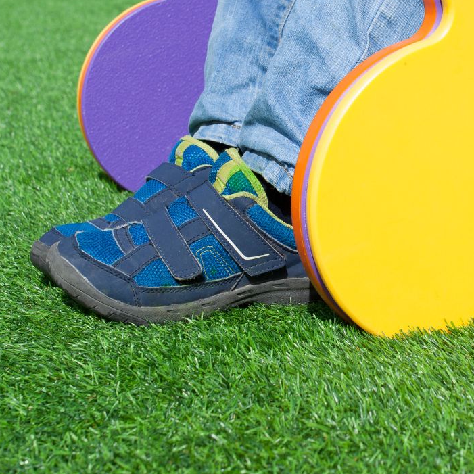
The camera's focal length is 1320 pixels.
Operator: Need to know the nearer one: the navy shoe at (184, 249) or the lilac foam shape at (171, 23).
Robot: The navy shoe
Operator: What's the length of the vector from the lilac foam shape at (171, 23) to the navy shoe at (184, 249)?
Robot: 355 millimeters
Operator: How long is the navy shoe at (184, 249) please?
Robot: 172 millimeters
